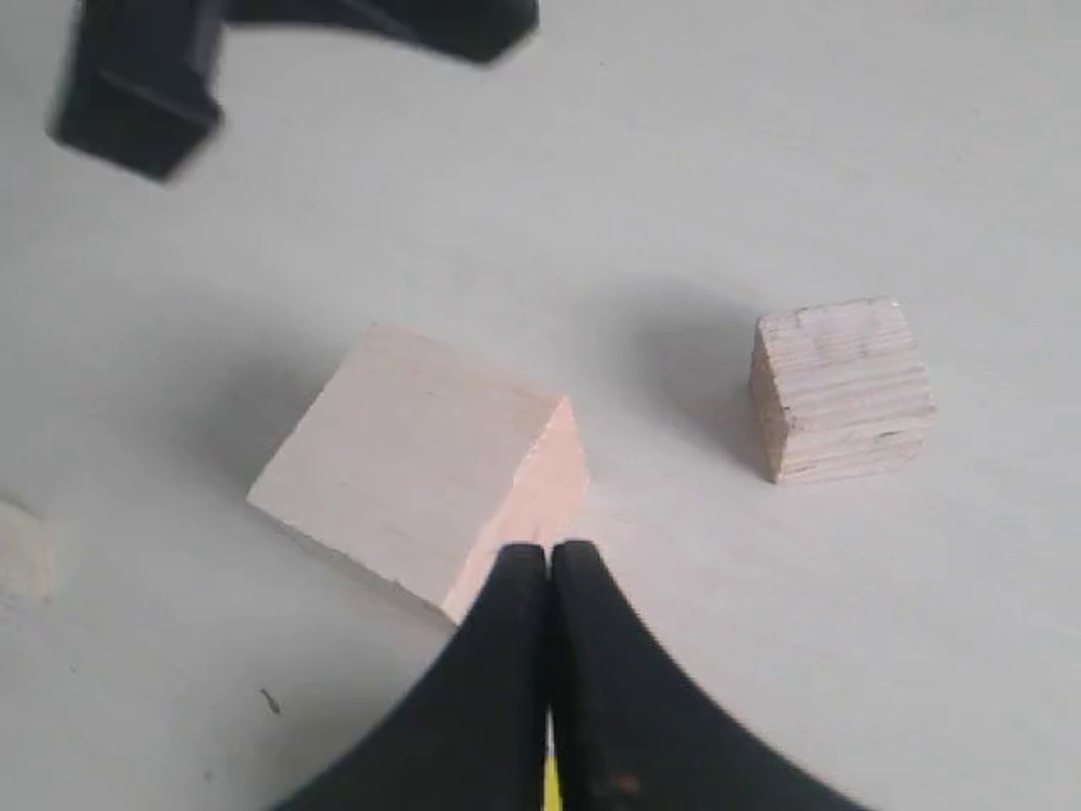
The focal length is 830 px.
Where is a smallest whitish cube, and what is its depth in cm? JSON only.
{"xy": [838, 375], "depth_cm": 29.7}
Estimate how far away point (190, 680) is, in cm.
32.9
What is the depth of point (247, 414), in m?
0.386
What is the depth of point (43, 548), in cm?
36.5
